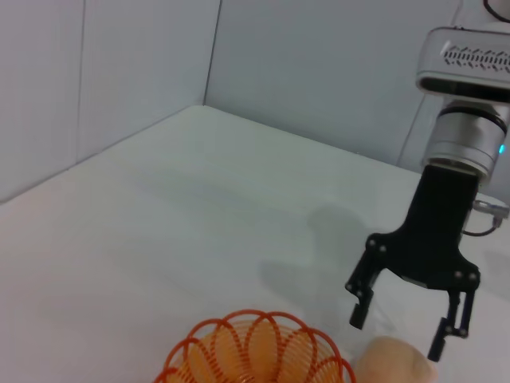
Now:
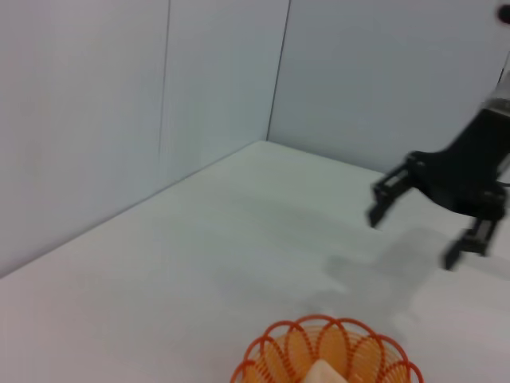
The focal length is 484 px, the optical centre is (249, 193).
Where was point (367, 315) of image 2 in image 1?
[301, 300]
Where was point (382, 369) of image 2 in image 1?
[313, 364]
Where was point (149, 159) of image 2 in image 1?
[66, 127]
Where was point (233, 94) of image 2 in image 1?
[164, 54]
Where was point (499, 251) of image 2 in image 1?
hidden
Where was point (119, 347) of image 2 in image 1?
[23, 350]
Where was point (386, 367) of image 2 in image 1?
[317, 363]
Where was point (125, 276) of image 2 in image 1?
[35, 264]
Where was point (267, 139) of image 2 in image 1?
[204, 102]
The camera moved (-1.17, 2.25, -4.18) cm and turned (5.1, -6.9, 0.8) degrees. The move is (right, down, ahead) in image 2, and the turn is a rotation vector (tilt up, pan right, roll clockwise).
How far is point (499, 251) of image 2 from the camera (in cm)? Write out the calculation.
In image 1: hidden, so can't triangulate
Depth by eye ≈ 70.7 cm
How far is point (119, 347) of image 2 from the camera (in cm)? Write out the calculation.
In image 1: (23, 350)
Lens distortion: small
Corrected for the turn = (23, 350) rotated by (-5.1, 6.9, -0.8) degrees = (87, 393)
Parallax in y = 393 - 347 = 46 px
Pixels from centre = 393 - 193 = 200 px
Depth = (focal length · move down - pixels from centre · move ahead) / parallax = (484 · 2.25 - 200 · (-4.18)) / 46 = (1089 - (-836)) / 46 = 1925 / 46 = 41.8 cm
